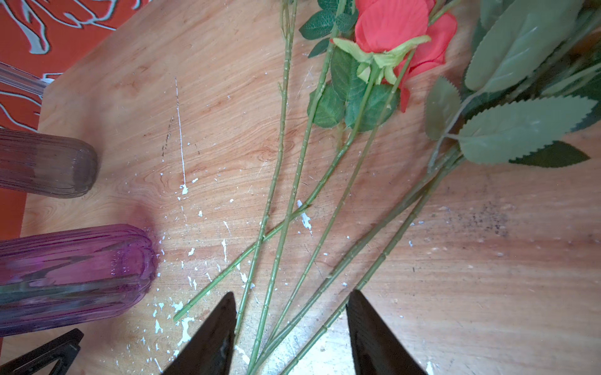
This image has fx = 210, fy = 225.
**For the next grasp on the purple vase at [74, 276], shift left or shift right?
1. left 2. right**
1

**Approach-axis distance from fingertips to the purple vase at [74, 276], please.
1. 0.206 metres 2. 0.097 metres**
2

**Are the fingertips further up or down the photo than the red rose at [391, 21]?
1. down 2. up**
1

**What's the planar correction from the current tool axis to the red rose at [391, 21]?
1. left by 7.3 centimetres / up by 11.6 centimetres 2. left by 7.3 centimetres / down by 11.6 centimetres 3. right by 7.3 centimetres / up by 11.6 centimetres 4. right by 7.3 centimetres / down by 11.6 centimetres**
3

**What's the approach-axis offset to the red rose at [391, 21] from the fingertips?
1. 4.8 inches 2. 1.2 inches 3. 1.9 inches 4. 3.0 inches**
1

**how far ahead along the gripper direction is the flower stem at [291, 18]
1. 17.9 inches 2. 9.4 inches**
2

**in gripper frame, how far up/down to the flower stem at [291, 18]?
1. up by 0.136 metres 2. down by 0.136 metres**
1

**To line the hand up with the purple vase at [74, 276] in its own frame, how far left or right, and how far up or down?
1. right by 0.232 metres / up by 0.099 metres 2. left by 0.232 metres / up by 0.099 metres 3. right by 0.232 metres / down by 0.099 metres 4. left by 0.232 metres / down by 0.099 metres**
4

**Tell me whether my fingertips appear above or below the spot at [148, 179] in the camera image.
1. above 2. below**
2

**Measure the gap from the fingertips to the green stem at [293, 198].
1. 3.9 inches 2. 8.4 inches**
1

